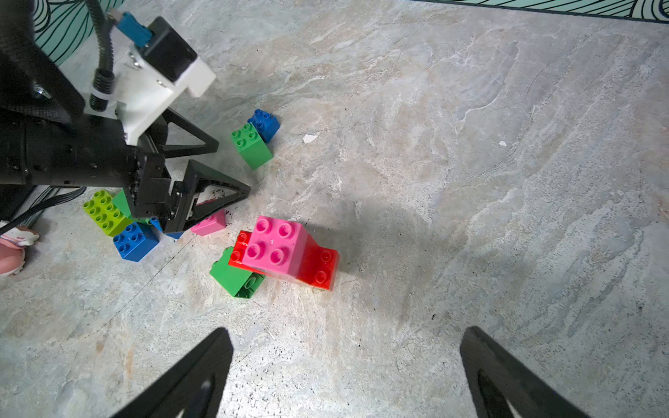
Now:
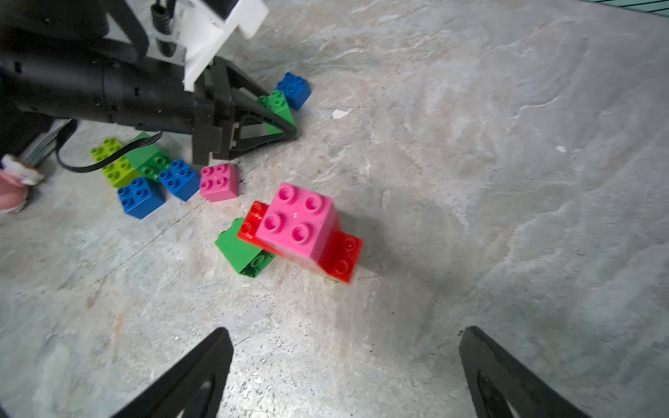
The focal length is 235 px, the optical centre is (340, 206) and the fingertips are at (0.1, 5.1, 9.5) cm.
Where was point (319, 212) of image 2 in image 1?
[291, 236]
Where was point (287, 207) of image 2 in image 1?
[265, 236]
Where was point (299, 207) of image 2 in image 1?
[274, 235]
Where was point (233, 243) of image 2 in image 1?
[226, 270]
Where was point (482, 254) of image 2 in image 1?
[445, 245]
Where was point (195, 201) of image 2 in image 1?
[187, 237]
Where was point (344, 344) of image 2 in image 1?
[335, 344]
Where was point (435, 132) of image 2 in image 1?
[395, 143]
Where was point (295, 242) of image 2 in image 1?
[274, 264]
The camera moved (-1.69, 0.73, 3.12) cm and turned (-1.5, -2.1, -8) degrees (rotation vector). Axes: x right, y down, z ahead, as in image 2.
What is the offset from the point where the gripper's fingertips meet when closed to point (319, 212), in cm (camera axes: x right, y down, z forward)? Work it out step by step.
Match in image 1: (291, 236)
Lens distortion: small
Corrected for the turn = (291, 236) rotated by (1.5, 2.1, 8) degrees = (297, 223)
Parallax in x = 297 - 319 = -22 px
Pixels from centre = 297 - 340 = -43 px
Depth = (focal length * move right - pixels from centre * move ahead) / parallax = (235 * (-1.69) - (-43) * 3.12) / (-22) = (-397.15 - (-134.16)) / (-22) = -262.99 / (-22) = 12.0 cm
Right of the camera = (x - centre x) * depth / focal length = (319 - 340) * 12.0 / 235 = -1.1 cm
Down from the camera = (y - centre y) * depth / focal length = (212 - 206) * 12.0 / 235 = 0.3 cm
From the fingertips = (right, down, depth) - fingertips = (-1.1, 0.3, 12.0) - (0.1, 5.1, 9.5) = (-1.2, -4.8, 2.5) cm
Between the fingers? no
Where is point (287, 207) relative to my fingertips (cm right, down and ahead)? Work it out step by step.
Match in image 1: (265, 236)
Lens distortion: small
Corrected for the turn = (265, 236) rotated by (1.5, 2.1, 8) degrees = (272, 220)
Parallax in x = 272 - 287 = -15 px
Pixels from centre = 272 - 340 = -68 px
Depth = (focal length * move right - pixels from centre * move ahead) / parallax = (235 * (-1.69) - (-68) * 3.12) / (-15) = (-397.15 - (-212.16)) / (-15) = -184.99 / (-15) = 12.3 cm
Right of the camera = (x - centre x) * depth / focal length = (287 - 340) * 12.3 / 235 = -2.8 cm
Down from the camera = (y - centre y) * depth / focal length = (207 - 206) * 12.3 / 235 = 0.1 cm
From the fingertips = (right, down, depth) - fingertips = (-2.8, 0.1, 12.3) - (0.1, 5.1, 9.5) = (-2.9, -5.0, 2.8) cm
Between the fingers? no
